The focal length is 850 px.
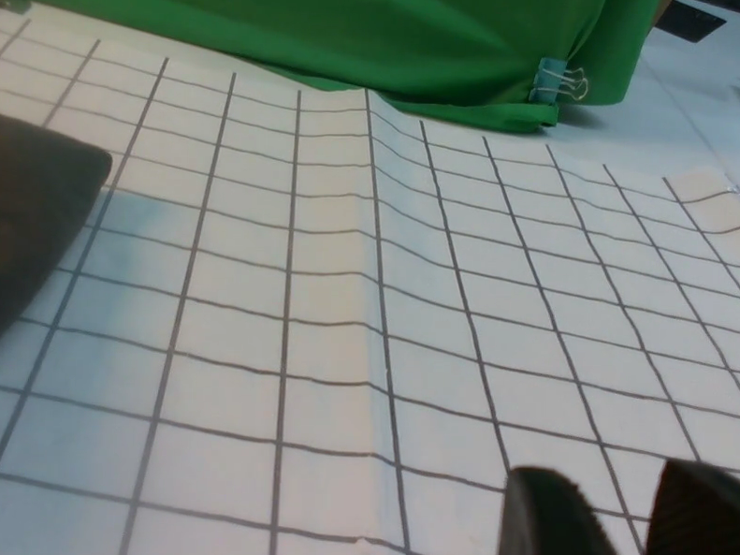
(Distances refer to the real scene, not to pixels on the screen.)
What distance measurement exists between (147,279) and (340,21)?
1.068ft

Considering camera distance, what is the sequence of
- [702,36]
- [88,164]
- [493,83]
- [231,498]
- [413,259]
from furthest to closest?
1. [702,36]
2. [493,83]
3. [413,259]
4. [88,164]
5. [231,498]

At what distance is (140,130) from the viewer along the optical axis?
19.32 inches

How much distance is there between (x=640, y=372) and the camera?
43.5 cm

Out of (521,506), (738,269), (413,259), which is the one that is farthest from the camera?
(738,269)

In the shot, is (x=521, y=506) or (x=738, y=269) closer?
(x=521, y=506)

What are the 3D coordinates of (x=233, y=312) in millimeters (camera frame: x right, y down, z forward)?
(-62, 16, 380)

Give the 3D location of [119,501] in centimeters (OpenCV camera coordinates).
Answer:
(-8.4, 7.5, 27.9)

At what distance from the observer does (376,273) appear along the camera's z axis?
428 mm

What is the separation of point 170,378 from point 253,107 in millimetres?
273

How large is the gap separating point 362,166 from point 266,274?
132 mm

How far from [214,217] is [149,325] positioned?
0.099m

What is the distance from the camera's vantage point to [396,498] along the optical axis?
0.318m

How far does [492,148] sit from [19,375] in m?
0.398

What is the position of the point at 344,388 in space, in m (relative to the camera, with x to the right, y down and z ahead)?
(-0.011, 0.047, 0.359)

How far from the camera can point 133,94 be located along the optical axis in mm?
525

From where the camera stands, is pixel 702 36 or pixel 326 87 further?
pixel 702 36

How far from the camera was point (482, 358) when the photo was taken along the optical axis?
40.7 cm

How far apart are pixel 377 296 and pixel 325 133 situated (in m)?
0.172

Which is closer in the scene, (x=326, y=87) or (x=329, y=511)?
(x=329, y=511)

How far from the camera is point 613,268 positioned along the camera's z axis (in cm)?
51.8

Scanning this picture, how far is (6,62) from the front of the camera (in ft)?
1.671

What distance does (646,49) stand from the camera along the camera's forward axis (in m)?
0.961
